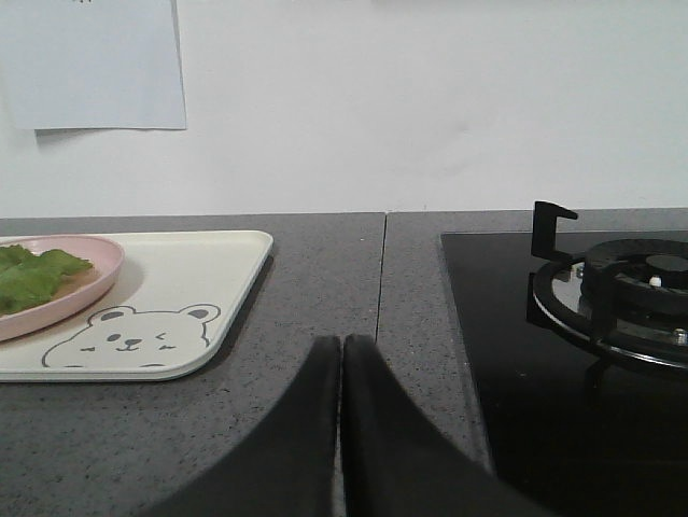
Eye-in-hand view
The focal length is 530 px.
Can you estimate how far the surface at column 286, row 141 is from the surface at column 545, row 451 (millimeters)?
approx. 488 millimeters

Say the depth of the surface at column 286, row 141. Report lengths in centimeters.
approx. 66 centimeters

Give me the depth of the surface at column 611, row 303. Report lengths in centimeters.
approx. 36 centimeters

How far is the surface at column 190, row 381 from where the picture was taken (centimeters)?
approx. 35 centimeters

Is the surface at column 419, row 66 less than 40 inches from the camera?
yes

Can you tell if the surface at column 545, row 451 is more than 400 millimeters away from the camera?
no

